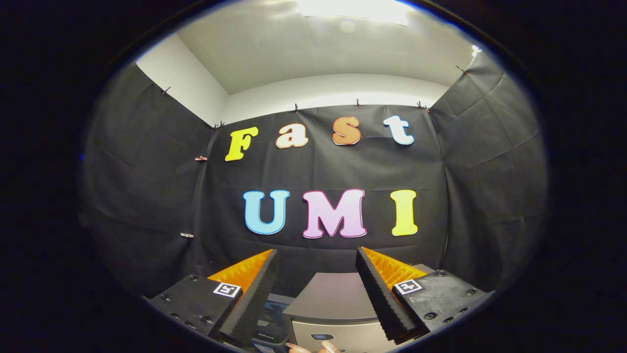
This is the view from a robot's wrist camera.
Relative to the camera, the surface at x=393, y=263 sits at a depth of 0.10 m.
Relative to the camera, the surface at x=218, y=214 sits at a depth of 0.94 m.
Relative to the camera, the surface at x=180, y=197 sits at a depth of 0.84 m.
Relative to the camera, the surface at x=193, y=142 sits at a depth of 1.00 m.
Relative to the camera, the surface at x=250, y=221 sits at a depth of 0.89 m.
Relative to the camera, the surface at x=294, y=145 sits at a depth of 1.03 m.
